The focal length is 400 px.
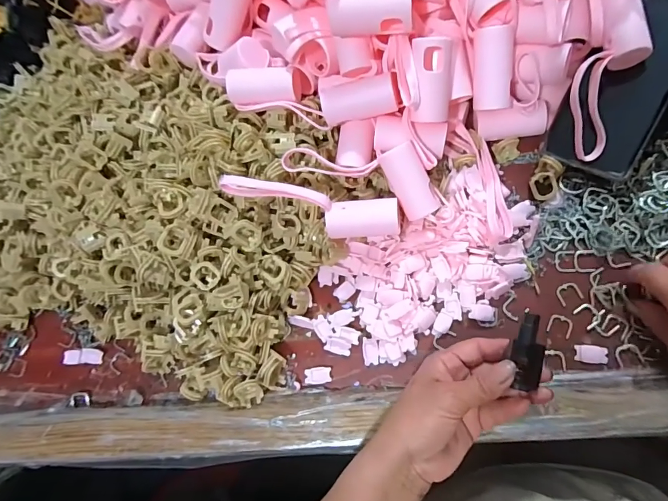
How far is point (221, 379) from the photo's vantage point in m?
0.367

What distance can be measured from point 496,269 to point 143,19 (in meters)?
0.445

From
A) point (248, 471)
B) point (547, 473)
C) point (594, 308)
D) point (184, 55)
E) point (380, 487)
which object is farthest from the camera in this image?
point (248, 471)

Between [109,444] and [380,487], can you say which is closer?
[380,487]

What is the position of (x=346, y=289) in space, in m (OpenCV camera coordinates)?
(0.013, 0.036, 0.374)

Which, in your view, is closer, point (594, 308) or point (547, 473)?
point (594, 308)

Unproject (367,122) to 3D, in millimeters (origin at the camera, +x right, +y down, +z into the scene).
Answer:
(31, -114, 353)

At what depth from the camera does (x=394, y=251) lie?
14.15 inches

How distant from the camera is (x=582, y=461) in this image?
462 mm

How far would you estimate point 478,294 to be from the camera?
1.109 ft

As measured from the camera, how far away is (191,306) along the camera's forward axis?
1.215 feet

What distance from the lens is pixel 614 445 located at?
17.45 inches

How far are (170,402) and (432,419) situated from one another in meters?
0.262

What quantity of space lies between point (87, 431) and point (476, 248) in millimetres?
398

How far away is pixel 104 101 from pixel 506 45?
1.288 ft

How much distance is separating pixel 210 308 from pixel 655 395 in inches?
14.45

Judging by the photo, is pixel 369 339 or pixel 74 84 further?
pixel 74 84

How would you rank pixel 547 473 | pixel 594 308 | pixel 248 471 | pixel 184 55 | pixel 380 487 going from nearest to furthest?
pixel 380 487 < pixel 594 308 < pixel 547 473 < pixel 184 55 < pixel 248 471

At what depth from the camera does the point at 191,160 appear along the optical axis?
392mm

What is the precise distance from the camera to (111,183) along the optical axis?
0.399 m

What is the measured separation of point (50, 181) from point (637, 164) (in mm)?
536

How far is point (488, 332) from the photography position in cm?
34.2

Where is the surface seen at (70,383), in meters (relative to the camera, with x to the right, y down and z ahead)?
(-0.264, 0.134, 0.435)
